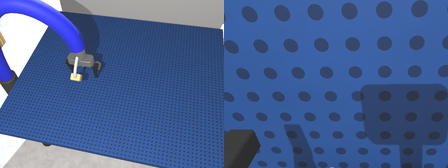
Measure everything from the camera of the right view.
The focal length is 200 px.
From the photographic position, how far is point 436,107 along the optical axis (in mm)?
110

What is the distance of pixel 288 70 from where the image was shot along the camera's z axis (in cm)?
11.7

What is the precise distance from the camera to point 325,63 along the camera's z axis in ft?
0.361

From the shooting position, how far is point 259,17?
4.09 inches

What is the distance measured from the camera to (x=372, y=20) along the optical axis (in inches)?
3.62

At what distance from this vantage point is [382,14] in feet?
0.293
